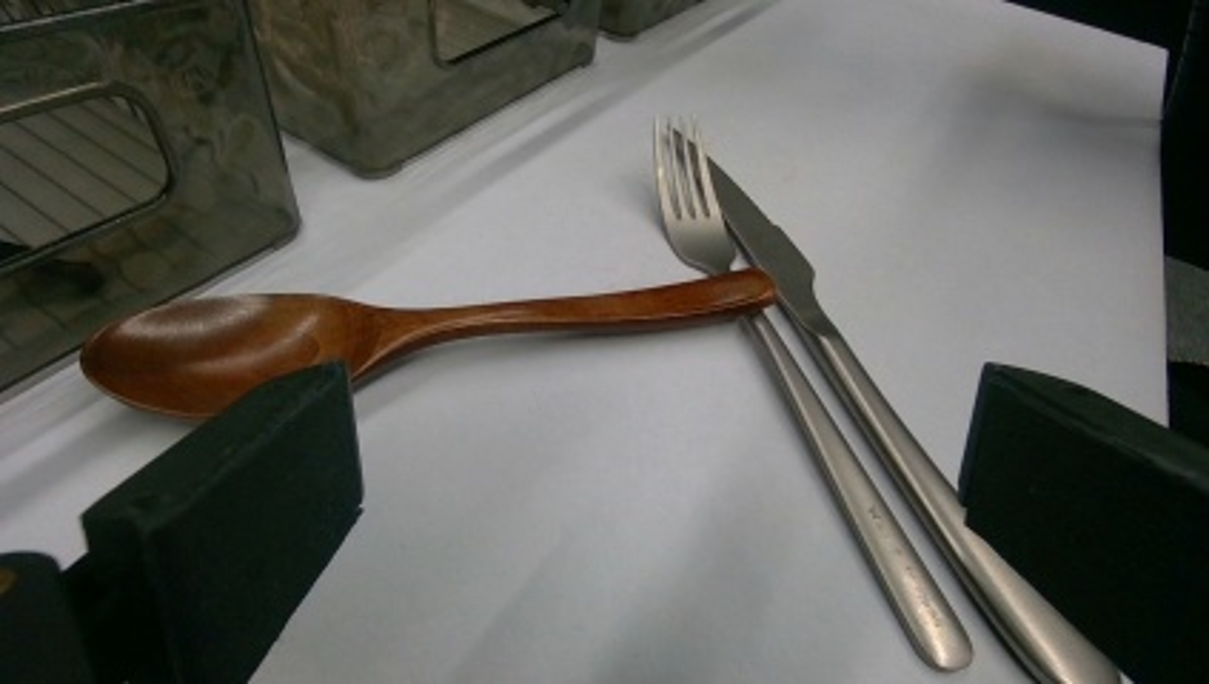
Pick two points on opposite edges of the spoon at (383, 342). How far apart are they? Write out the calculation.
Actual size ≈ 17.8 cm
Edges: (84, 368), (757, 310)
Apparent size = √((757 − 84)² + (368 − 310)²) = 675 px
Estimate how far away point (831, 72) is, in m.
0.340
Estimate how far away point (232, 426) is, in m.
0.067
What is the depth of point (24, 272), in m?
0.142
